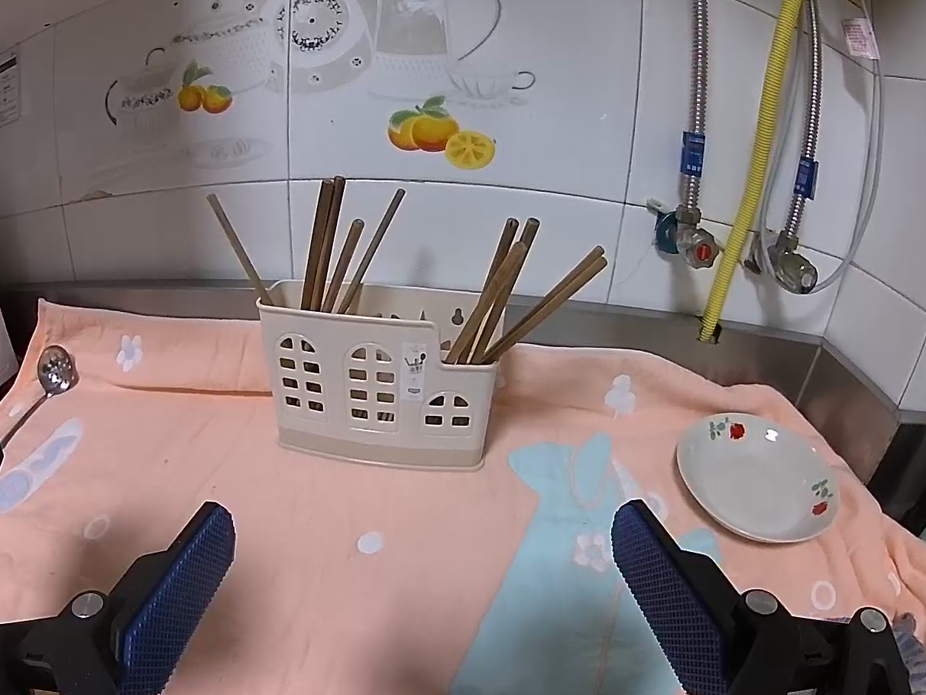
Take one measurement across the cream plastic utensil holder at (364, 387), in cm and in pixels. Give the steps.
Actual size ≈ 19.0 cm
Opposite edges: (266, 368), (494, 382)
Size in pixels = √((494 - 266)² + (382 - 368)²) = 228 px
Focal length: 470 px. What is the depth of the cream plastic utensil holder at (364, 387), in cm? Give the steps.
Depth = focal length · actual size / size in pixels = 470 · 19.0 / 228 = 39.2 cm
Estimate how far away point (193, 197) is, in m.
0.44
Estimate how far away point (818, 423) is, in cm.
42.7
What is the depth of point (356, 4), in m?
0.33
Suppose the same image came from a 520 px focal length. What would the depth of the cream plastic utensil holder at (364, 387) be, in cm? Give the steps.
Depth = focal length · actual size / size in pixels = 520 · 19.0 / 228 = 43.3 cm
